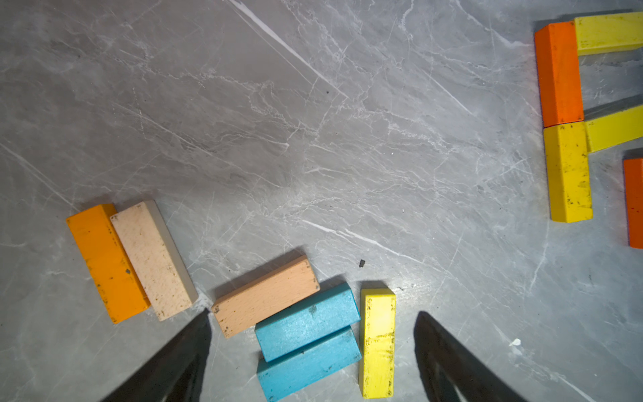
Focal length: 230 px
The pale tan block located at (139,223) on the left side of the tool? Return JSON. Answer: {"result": true}
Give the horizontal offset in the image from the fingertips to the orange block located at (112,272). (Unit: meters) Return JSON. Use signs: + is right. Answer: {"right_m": -0.160}
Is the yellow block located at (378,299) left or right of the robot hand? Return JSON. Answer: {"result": "right"}
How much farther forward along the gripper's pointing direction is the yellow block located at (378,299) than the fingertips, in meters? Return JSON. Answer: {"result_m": 0.080}
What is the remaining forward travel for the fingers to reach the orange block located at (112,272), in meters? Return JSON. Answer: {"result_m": 0.072}
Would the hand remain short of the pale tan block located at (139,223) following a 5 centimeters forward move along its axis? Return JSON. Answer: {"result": true}
